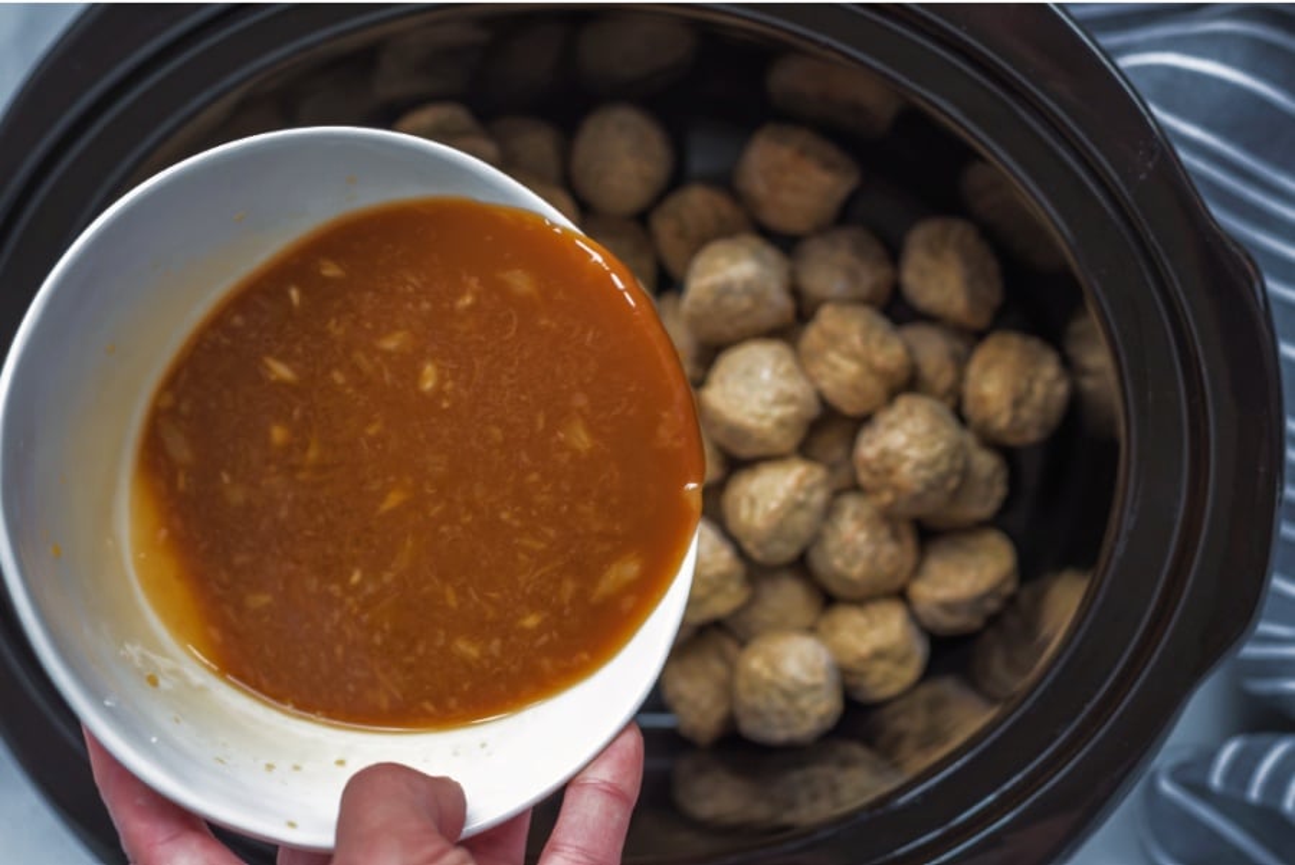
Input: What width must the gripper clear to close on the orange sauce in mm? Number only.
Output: 115
